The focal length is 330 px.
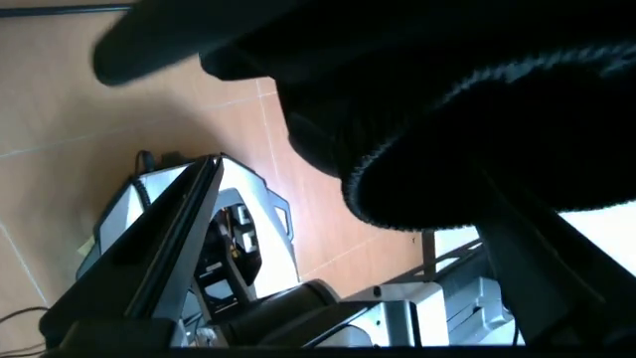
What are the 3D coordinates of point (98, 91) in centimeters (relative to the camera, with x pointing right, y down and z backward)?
(-63.0, -25.3, -94.0)

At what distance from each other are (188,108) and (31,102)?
0.405 meters

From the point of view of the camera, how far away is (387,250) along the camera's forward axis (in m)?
1.751

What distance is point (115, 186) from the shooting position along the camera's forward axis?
1005 millimetres

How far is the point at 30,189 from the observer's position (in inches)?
35.23

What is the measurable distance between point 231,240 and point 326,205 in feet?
1.807

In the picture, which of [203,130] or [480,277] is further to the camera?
[203,130]

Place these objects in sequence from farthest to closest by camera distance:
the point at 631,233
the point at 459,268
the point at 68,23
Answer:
the point at 631,233, the point at 68,23, the point at 459,268

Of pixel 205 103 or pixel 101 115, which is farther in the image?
pixel 205 103

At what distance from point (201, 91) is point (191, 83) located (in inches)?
1.63

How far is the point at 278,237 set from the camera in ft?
3.479

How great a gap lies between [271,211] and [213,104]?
0.427 meters

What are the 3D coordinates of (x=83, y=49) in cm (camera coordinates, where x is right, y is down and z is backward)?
(-64.6, -36.3, -90.0)

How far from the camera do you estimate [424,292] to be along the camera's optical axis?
391 millimetres

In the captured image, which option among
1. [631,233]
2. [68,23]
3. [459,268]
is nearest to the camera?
[459,268]

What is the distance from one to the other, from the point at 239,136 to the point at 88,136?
46.2cm

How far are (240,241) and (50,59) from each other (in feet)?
2.423

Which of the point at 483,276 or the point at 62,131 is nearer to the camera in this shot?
the point at 483,276

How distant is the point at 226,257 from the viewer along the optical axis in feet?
3.089

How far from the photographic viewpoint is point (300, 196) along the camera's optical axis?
1379 millimetres

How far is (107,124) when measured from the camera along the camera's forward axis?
0.968 metres

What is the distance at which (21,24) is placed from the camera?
0.825 metres

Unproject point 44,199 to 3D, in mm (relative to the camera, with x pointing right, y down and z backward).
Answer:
(-771, 59, -915)
